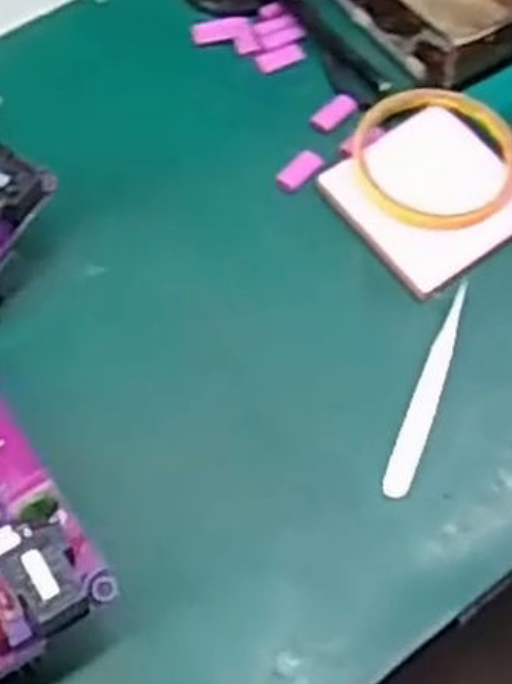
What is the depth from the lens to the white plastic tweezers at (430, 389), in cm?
54.3
